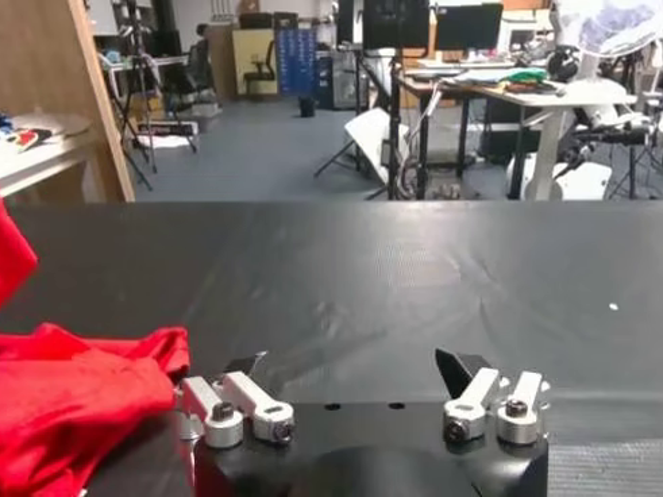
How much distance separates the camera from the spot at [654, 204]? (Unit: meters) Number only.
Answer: 0.547
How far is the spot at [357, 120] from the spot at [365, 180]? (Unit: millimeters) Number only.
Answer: 433
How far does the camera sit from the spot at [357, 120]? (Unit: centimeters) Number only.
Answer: 322.3
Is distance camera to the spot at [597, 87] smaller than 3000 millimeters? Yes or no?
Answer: Yes
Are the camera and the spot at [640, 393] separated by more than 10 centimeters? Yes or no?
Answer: Yes
